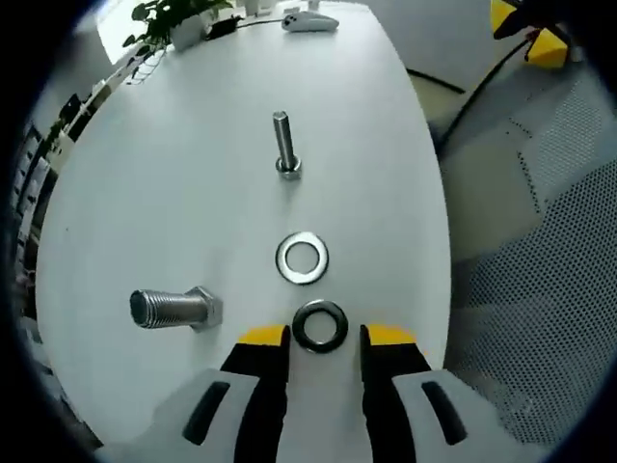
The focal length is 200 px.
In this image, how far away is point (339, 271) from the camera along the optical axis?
5.50 inches

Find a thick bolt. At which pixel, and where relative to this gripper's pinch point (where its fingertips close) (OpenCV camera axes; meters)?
(174, 309), offset (-0.076, -0.011, -0.041)

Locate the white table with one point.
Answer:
(146, 193)

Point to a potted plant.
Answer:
[168, 15]

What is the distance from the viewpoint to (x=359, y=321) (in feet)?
0.426

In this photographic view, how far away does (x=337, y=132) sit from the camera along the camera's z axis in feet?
0.581

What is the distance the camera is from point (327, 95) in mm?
198

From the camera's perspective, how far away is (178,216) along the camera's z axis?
151 mm

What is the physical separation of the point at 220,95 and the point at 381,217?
0.261m

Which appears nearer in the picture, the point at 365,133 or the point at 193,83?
the point at 365,133

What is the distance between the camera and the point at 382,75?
22.1 centimetres

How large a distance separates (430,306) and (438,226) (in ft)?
0.214

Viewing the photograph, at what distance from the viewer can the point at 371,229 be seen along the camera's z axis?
14.9 centimetres

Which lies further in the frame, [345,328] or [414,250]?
[414,250]

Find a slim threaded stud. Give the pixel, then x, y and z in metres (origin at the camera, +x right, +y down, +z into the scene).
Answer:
(285,146), at (-0.023, -0.058, 0.123)

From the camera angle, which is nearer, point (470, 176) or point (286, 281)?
point (286, 281)

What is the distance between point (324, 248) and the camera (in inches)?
5.58

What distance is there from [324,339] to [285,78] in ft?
0.981

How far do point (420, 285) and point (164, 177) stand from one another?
0.861 feet

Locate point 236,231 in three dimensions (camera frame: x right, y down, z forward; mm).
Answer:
(-65, -3, 147)

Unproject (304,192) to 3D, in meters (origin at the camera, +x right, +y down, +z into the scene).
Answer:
(-0.013, -0.034, 0.157)
